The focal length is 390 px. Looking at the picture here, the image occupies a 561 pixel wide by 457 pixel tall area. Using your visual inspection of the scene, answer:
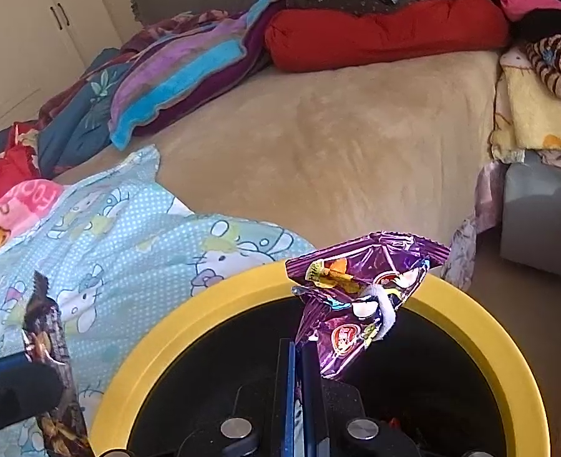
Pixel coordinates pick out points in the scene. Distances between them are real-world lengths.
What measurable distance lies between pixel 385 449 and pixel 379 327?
7.1 cm

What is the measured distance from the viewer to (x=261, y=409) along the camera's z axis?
0.086m

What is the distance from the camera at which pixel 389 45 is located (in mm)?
641

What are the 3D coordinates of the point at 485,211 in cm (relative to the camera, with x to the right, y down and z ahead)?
(40.7, -3.9, 68.6)

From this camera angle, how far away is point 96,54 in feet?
8.519

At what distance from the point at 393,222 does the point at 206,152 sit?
0.309m

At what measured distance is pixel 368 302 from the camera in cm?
13.6

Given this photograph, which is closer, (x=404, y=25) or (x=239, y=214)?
(x=239, y=214)

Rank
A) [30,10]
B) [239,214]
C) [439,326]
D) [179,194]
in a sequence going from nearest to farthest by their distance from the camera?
[439,326], [239,214], [179,194], [30,10]

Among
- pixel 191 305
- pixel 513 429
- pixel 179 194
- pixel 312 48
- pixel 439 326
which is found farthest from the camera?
pixel 312 48

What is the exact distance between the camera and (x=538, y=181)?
56.8 centimetres

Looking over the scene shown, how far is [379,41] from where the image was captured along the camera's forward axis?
64.6cm

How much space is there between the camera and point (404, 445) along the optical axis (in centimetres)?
6.8

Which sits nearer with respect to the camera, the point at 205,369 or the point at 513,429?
the point at 513,429

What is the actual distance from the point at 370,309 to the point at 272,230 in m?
0.250

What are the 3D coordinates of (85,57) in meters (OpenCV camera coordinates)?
(-1.540, -1.369, 2.537)

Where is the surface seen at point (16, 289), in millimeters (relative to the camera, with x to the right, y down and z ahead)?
(-388, 80, 460)

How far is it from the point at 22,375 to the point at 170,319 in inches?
6.43

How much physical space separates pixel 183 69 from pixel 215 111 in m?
0.139

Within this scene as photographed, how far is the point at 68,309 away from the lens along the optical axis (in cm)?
38.9

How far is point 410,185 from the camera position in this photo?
1.558 ft

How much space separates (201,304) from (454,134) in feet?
1.563

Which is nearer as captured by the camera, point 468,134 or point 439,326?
point 439,326
